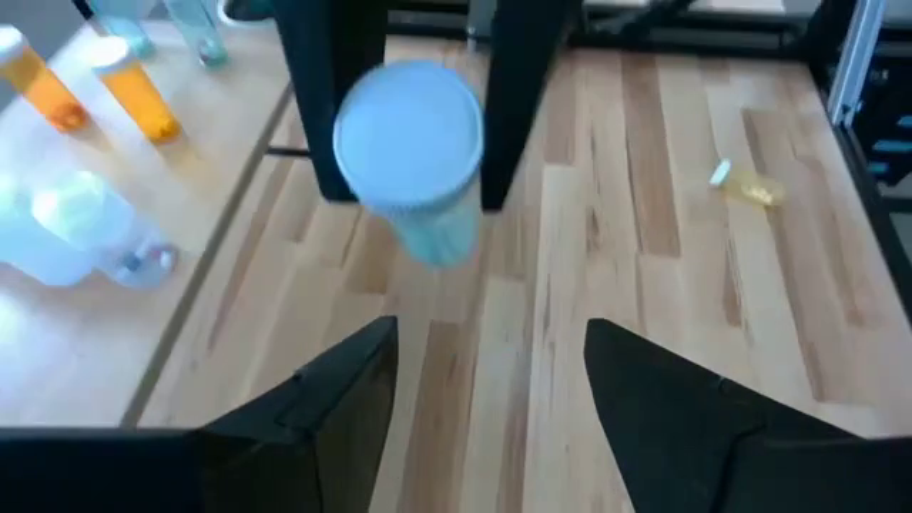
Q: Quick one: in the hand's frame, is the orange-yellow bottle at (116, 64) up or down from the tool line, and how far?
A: up: 72 mm
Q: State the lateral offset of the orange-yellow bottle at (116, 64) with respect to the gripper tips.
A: left: 210 mm
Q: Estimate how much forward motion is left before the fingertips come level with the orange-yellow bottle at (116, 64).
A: 190 mm
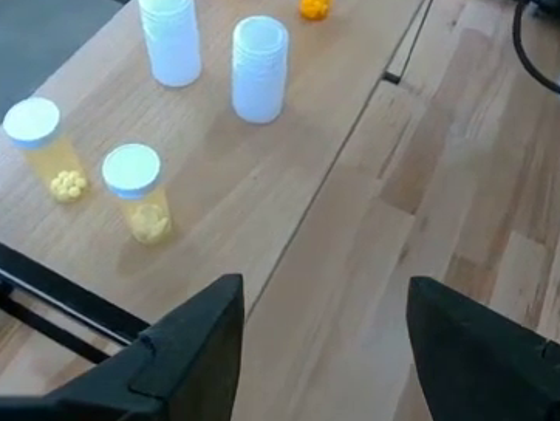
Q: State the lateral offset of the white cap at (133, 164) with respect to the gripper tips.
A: left: 83 mm
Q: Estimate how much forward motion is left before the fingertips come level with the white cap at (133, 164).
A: 129 mm
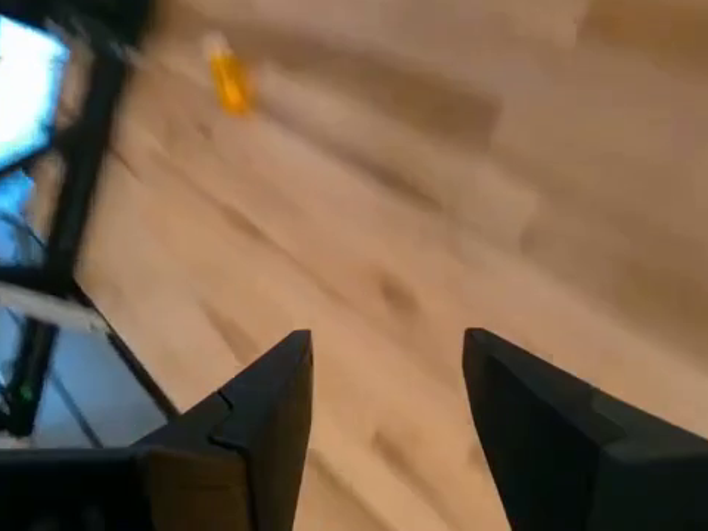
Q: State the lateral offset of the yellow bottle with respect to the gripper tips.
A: left: 122 mm
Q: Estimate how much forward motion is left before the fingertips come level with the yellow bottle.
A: 383 mm
